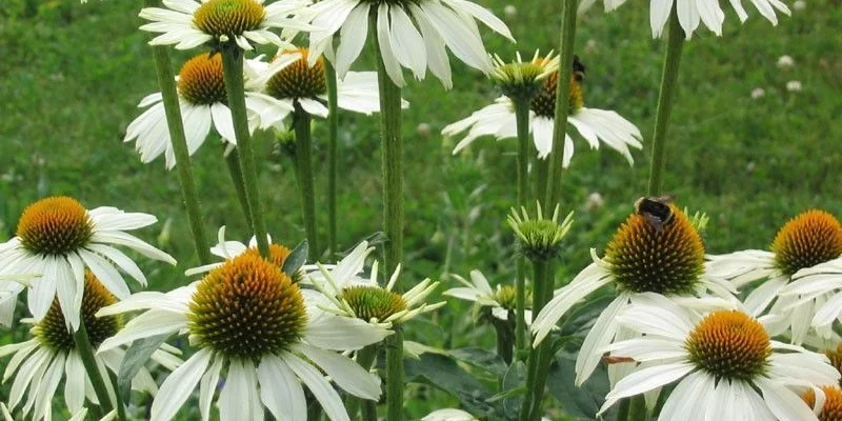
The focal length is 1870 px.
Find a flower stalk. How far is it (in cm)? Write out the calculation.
Pixel: (243, 139)
Endpoints: (228, 42), (262, 255)
Size in pixels = √((262 - 228)² + (255 - 42)²) = 216 px
Physical size ≈ 7.3 cm
Distance = focal length · physical size / size in pixels = 1870 · 7.3 / 216 = 63.2 cm
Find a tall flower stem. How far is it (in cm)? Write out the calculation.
Pixel: (521, 202)
Endpoints: (521, 349), (523, 97)
Size in pixels = √((523 - 521)² + (349 - 97)²) = 252 px
Physical size ≈ 10.0 cm
Distance = focal length · physical size / size in pixels = 1870 · 10.0 / 252 = 74.2 cm
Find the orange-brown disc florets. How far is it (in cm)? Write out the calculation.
Pixel: (247, 308)
Endpoints: (189, 308), (304, 308)
Size in pixels = 304 - 189 = 115 px
Physical size ≈ 3.7 cm
Distance = focal length · physical size / size in pixels = 1870 · 3.7 / 115 = 60.2 cm
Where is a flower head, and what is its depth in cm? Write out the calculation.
Pixel: (545, 121)
Endpoints: (444, 127), (638, 129)
Size in pixels = √((638 - 444)² + (129 - 127)²) = 194 px
Physical size ≈ 8.4 cm
Distance = focal length · physical size / size in pixels = 1870 · 8.4 / 194 = 81.0 cm
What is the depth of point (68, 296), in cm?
65.7
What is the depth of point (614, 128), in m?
0.81
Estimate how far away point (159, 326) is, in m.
0.60
